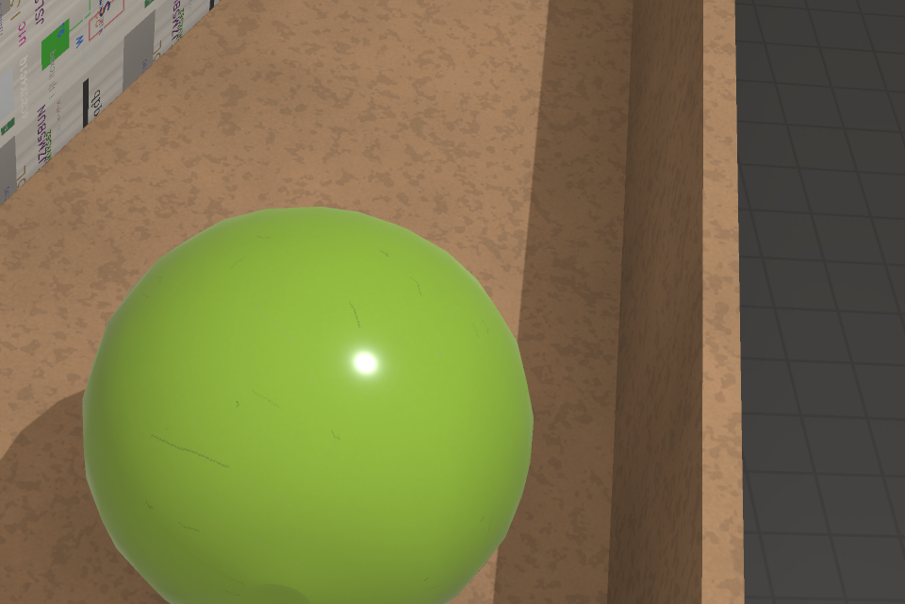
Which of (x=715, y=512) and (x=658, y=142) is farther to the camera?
(x=658, y=142)

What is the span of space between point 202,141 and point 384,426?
15.5 cm

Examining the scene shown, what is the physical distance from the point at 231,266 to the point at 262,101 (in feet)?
0.471

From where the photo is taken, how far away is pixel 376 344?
28.6cm

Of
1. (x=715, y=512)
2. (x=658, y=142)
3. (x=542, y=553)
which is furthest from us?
(x=658, y=142)

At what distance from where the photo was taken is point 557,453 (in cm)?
37.6

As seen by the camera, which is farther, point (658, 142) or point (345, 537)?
point (658, 142)

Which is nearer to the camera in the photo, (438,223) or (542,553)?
(542,553)

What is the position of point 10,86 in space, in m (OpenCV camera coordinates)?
(-0.093, -0.045, 0.374)

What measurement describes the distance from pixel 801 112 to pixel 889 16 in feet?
0.178

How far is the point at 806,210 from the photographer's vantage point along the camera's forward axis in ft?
1.446

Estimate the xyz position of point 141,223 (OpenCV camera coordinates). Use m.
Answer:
(-0.070, -0.018, 0.399)

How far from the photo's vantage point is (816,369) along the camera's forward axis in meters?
0.407

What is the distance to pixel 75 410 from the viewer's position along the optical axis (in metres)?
0.363

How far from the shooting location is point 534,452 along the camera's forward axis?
14.77 inches

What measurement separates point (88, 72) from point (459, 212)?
91 millimetres

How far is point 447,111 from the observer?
17.27 inches

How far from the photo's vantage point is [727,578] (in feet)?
0.903

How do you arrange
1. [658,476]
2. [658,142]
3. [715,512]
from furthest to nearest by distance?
1. [658,142]
2. [658,476]
3. [715,512]

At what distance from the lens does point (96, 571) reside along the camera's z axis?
34.0 cm

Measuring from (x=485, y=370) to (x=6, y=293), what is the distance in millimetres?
131

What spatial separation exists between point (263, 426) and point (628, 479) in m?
0.100

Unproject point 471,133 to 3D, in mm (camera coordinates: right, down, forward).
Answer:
(5, -41, 435)
